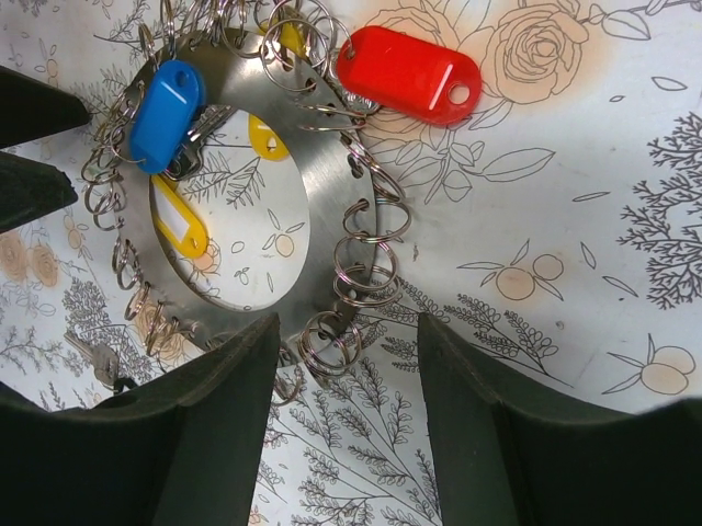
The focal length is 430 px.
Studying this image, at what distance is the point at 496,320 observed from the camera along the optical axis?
0.140 meters

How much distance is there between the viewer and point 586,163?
0.391 ft

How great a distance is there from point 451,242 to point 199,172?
0.116 metres

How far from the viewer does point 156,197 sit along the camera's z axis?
0.203 m

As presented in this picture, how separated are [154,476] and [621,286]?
12.3 cm

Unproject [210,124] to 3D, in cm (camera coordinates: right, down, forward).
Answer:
(-5.8, -5.9, 17.6)

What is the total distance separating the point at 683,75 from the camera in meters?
0.105

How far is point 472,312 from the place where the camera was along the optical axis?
0.143 meters

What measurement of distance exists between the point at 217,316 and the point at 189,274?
26mm

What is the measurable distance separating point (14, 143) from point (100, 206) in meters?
0.047

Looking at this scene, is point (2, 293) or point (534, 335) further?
point (2, 293)

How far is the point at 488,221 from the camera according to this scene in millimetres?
135

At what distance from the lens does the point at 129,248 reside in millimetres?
221

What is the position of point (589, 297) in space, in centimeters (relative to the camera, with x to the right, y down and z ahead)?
(7.0, 0.9, 12.5)

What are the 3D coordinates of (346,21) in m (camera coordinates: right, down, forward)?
(-0.002, -0.083, 0.144)

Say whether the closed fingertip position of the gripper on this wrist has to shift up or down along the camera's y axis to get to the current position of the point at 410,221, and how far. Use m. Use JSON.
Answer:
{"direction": "up", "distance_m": 0.035}

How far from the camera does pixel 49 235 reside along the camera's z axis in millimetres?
259

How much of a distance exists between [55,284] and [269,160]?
0.189 meters

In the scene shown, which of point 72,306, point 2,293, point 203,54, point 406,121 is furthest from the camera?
point 2,293

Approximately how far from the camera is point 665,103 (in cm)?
10.8

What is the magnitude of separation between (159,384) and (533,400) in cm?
7.0

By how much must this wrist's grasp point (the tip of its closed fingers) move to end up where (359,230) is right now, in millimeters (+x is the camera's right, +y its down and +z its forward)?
(4, -33, 8)

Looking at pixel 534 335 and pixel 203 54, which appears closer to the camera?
pixel 534 335

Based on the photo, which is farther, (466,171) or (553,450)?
(466,171)

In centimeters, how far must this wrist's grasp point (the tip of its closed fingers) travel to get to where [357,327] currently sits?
1.8

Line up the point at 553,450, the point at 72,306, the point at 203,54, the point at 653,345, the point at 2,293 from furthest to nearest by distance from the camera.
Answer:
the point at 2,293
the point at 72,306
the point at 203,54
the point at 653,345
the point at 553,450

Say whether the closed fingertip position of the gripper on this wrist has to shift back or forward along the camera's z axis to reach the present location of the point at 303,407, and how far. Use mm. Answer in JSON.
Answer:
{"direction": "forward", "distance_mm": 39}
